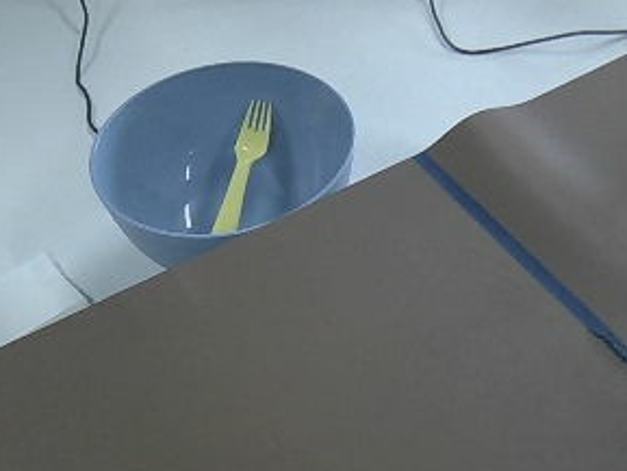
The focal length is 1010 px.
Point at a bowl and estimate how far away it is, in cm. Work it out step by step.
Pixel: (165, 148)
Opposite edges: (103, 202), (338, 96)
Size in pixels = sqrt((338 - 103)**2 + (202 - 96)**2) = 258 px
Actual size ~ 19.3 cm
Distance = focal length * actual size / size in pixels = 1010 * 19.3 / 258 = 75.6 cm
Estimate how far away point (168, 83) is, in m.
0.782
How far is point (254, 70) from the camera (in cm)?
79.0
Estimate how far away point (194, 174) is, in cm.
80.1
